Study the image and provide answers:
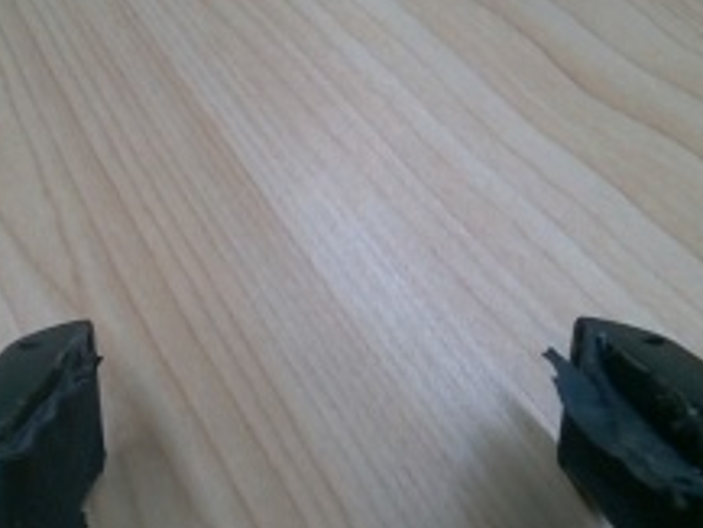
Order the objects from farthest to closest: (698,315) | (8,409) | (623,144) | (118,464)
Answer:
(623,144), (698,315), (118,464), (8,409)

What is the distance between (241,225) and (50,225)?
34mm

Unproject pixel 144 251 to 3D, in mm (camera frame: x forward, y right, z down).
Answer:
(120, -36, -2)

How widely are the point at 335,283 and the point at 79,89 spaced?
2.68 inches

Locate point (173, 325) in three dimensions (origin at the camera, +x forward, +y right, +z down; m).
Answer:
(0.113, -0.029, 0.010)

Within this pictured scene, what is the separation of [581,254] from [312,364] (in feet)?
0.171

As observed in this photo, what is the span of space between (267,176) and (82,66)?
48 millimetres

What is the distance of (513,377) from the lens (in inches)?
4.49

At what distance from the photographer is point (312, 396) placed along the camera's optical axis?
10.9cm

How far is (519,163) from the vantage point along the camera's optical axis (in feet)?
0.456

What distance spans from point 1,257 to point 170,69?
0.053m

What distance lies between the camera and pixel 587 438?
0.264 ft

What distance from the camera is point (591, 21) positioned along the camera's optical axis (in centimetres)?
16.4

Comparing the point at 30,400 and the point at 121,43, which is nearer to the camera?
the point at 30,400

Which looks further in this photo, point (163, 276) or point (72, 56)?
point (72, 56)

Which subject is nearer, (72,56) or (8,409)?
(8,409)

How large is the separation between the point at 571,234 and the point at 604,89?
3.9cm

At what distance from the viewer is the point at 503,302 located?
121mm

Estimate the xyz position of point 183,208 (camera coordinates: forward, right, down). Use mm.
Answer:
(126, -31, -10)

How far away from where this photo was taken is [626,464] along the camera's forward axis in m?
0.075

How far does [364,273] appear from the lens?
0.400 feet

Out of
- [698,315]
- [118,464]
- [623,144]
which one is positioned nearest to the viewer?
[118,464]

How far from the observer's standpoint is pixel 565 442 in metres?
0.099
